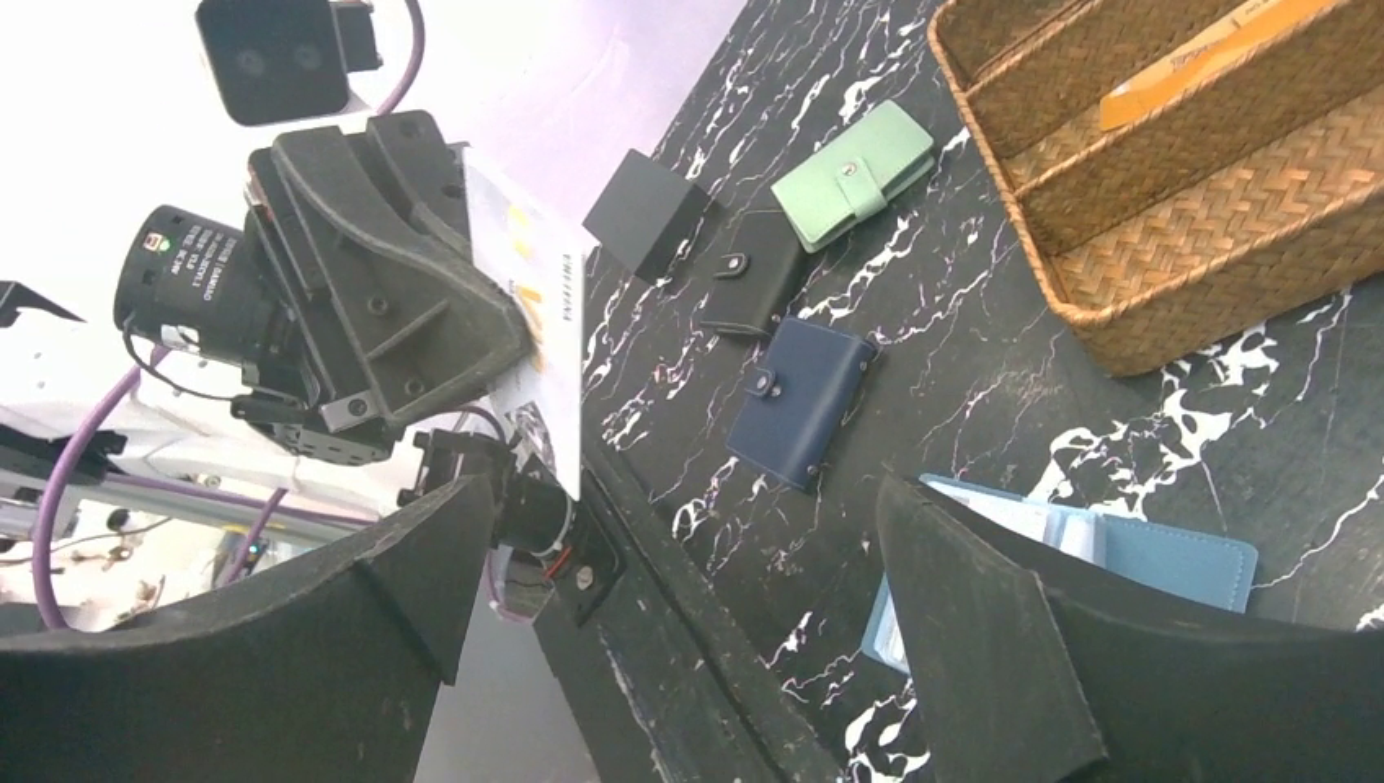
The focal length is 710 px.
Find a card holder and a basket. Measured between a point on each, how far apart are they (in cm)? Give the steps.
Card holder: at (761, 269), depth ≈ 53.8 cm
Basket: at (1198, 216), depth ≈ 33.8 cm
Difference in the image plane ≈ 19.2 cm
Depth difference = 53.8 - 33.8 = 20.0 cm
Distance = √(difference in the image plane² + depth difference²) = √(19.2² + 20.0²) = 27.7 cm
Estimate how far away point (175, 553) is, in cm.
129.0
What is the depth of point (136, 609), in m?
1.249
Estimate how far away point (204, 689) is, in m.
0.061
